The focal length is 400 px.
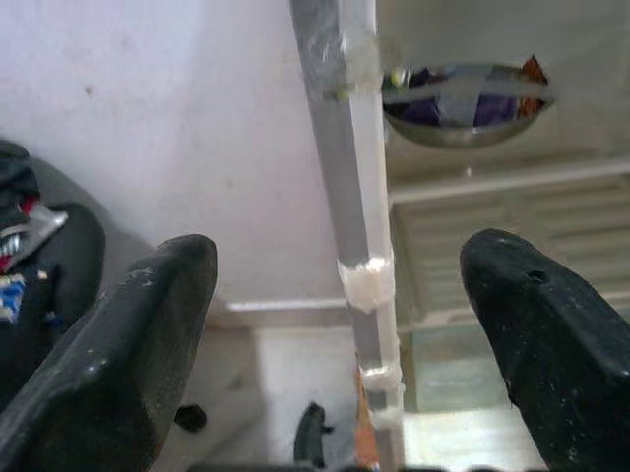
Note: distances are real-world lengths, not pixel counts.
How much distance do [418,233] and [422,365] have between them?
0.160 meters

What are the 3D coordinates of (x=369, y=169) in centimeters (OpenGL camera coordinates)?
(2.6, 3.4, -20.8)

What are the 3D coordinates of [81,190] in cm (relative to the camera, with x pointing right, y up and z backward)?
(-46.4, 8.9, -78.1)

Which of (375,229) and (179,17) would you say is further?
(179,17)

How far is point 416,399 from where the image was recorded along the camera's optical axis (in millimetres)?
545

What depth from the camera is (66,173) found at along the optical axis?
2.476 ft

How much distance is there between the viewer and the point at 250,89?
2.052ft

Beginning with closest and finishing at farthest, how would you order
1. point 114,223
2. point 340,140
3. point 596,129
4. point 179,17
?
point 340,140
point 596,129
point 179,17
point 114,223

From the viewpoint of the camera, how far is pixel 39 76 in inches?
24.64

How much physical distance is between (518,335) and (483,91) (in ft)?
1.130

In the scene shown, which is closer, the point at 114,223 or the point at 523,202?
the point at 523,202

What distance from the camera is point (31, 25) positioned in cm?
57.6

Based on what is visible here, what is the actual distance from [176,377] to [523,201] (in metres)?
0.517

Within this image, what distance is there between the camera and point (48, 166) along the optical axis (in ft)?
2.435

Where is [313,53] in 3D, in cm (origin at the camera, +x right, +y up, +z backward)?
(-0.2, 7.6, -16.8)

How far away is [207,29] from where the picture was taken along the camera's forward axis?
57.0cm

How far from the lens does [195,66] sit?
605 mm

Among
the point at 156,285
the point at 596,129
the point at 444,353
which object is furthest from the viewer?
the point at 444,353

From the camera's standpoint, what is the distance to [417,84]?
1.345 ft

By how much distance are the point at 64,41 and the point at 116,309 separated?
0.697 metres

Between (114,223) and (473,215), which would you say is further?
(114,223)

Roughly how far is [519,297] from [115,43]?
682 mm

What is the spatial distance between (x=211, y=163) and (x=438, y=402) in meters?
0.534
